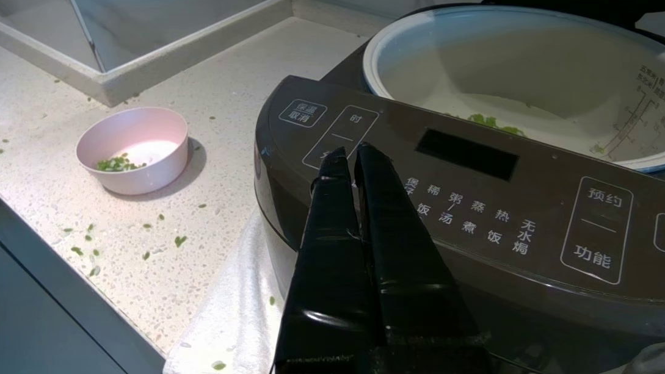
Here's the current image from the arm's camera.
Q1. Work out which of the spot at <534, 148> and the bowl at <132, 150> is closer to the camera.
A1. the spot at <534, 148>

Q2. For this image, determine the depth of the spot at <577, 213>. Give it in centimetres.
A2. 15.0 cm

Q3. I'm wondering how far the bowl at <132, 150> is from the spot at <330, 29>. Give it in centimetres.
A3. 43.5 cm

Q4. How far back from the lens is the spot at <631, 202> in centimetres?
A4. 15.1 cm

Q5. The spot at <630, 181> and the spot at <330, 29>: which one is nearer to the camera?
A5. the spot at <630, 181>

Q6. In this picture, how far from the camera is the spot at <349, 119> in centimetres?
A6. 19.7 cm

